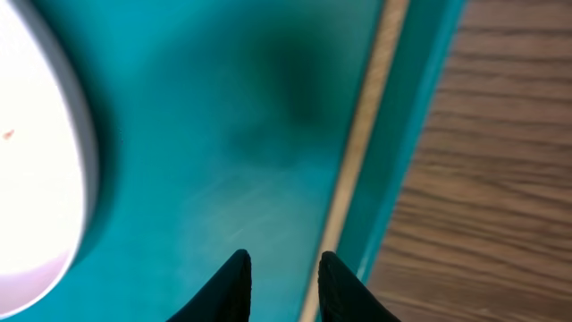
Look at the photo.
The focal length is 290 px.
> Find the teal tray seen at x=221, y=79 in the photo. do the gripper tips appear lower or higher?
The gripper tips are lower in the photo.
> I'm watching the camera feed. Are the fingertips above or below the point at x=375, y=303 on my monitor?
The fingertips appear above the point at x=375, y=303 in the picture.
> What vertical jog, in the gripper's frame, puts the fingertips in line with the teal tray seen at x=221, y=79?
Move the gripper 5.3 cm up.
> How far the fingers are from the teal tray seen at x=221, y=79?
I estimate 7.2 cm.
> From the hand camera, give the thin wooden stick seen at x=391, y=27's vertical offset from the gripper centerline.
Should be 7.1 cm up.
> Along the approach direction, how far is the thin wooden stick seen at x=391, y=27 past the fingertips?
4.1 cm forward.
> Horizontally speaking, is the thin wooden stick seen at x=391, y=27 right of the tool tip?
yes
